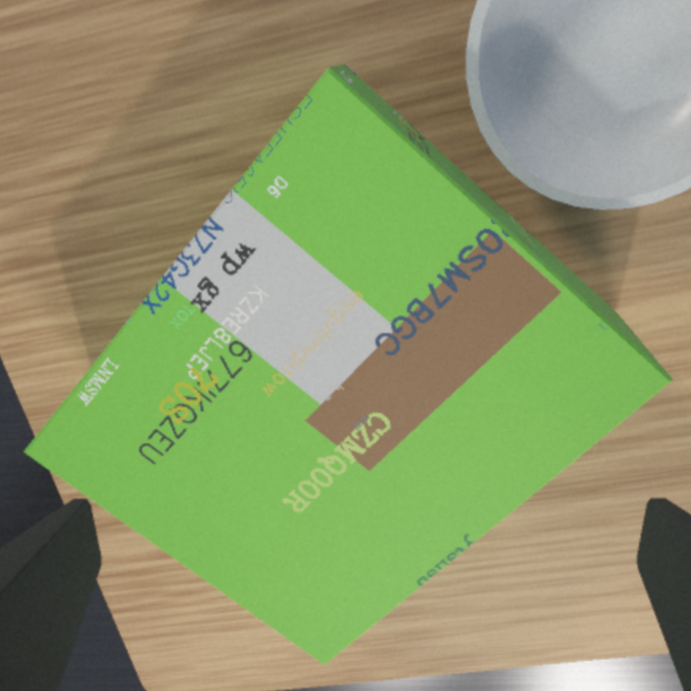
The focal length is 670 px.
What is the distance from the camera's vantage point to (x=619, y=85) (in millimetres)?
177

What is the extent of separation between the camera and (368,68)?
184 millimetres

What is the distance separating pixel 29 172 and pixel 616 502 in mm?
219

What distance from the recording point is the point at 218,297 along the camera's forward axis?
16.4 centimetres

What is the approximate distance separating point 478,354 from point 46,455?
0.120m

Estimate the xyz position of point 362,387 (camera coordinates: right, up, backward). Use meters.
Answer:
(0.004, -0.010, -0.171)

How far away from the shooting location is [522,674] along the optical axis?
0.270 meters

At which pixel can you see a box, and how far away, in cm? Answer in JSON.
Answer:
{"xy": [344, 377], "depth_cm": 17.0}

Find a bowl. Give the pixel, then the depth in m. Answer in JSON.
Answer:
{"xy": [628, 38], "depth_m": 0.173}

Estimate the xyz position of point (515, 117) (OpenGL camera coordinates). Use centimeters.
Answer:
(4.5, 6.1, -17.7)

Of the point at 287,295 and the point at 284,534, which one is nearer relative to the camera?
the point at 287,295

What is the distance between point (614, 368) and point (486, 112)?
70mm

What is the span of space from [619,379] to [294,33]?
125 mm

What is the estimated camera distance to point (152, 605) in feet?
0.884

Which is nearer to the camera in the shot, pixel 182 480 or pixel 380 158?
pixel 380 158

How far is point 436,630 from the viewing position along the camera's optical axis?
26.3 cm

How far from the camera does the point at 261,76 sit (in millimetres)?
187

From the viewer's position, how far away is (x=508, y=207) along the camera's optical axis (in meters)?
0.197
